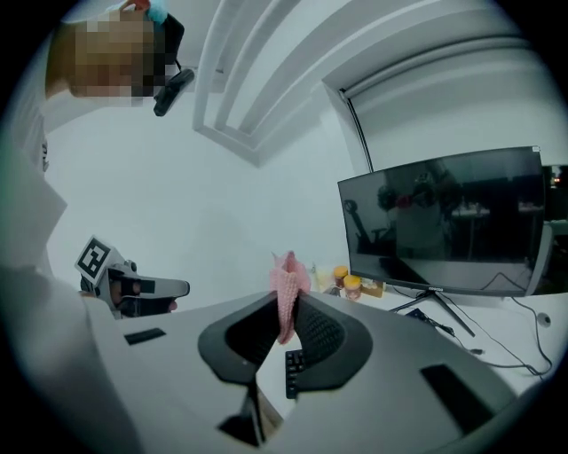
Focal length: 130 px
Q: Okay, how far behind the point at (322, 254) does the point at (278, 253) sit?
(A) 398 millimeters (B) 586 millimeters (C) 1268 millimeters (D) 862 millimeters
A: A
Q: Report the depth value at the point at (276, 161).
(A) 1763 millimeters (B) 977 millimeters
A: B
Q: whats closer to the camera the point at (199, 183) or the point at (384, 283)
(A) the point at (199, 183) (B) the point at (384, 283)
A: B
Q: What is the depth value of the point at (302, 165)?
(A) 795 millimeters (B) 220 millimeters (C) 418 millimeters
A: A
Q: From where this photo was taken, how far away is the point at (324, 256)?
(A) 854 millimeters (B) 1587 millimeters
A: A
